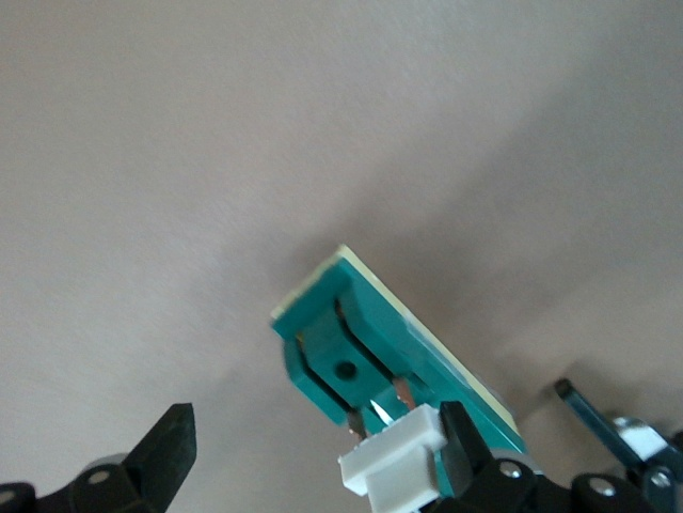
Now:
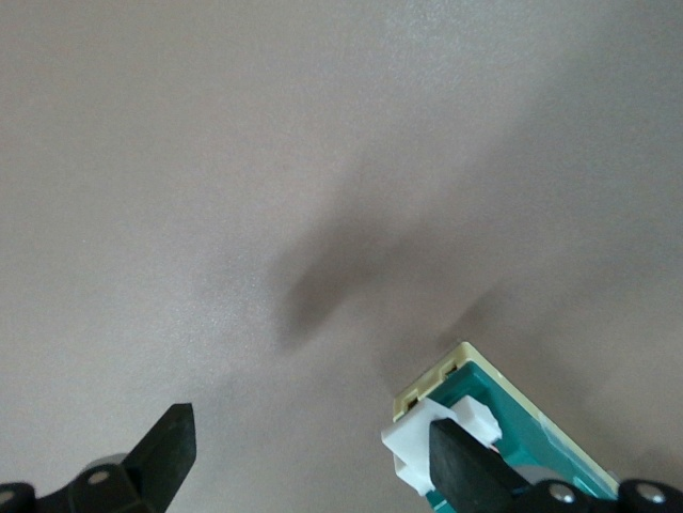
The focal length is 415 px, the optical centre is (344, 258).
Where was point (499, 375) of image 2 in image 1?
[374, 277]
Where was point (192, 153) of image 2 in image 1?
[85, 50]
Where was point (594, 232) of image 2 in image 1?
[458, 139]
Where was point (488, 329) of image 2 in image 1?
[365, 234]
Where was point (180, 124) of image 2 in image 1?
[72, 19]
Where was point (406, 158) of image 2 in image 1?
[286, 62]
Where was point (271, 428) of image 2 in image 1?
[165, 333]
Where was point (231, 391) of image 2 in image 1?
[126, 296]
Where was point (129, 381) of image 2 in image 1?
[26, 285]
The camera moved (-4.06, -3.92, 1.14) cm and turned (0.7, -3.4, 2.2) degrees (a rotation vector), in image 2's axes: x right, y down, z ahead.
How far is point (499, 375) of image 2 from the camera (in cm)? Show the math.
Match in image 1: (374, 277)
Lens distortion: small
Corrected for the turn = (374, 277) rotated by (-0.7, 3.4, -2.2) degrees = (400, 281)
Disparity in x = 400 - 499 = -99 px
Pixels from centre = 400 - 344 = 56 px
Depth = (focal length · move right - pixels from centre · move ahead) / disparity = (415 · (-4.06) - 56 · 1.14) / (-99) = (-1684.9 - 63.84) / (-99) = -1748.74 / (-99) = 17.7 cm
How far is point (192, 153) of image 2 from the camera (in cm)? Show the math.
Match in image 1: (85, 50)
Lens distortion: small
Corrected for the turn = (85, 50) rotated by (-0.7, 3.4, -2.2) degrees = (112, 73)
Disparity in x = 112 - 192 = -80 px
Pixels from centre = 112 - 344 = -232 px
Depth = (focal length · move right - pixels from centre · move ahead) / disparity = (415 · (-4.06) - (-232) · 1.14) / (-80) = (-1684.9 - (-264.48)) / (-80) = -1420.42 / (-80) = 17.8 cm
